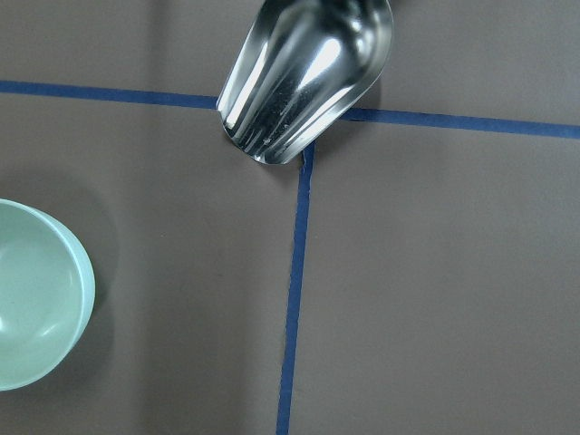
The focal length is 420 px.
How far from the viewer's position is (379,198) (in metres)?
0.334

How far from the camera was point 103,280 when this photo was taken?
34.8cm

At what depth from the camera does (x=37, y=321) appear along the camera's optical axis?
343 millimetres

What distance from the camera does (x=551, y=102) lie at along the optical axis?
32.6 centimetres

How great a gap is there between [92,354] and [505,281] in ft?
1.122

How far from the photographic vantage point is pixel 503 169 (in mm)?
329

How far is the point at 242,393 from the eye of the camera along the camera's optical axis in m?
0.344

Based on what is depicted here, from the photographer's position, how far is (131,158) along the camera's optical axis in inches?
13.50

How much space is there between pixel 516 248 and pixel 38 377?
369mm

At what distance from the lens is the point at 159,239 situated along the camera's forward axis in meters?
0.344

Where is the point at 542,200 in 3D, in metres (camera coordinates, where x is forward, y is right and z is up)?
(0.328, 0.197, 0.012)

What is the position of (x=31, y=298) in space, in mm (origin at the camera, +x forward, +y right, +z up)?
(344, -214, -68)

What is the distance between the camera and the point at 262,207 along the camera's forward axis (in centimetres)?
33.9

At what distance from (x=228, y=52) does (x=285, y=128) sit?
0.082 meters

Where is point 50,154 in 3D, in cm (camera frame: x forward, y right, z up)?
(34.6, -19.9, 5.1)

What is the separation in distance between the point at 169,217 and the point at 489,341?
27.6 centimetres

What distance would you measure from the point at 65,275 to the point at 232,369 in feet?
0.514

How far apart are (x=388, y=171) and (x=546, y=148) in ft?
0.404
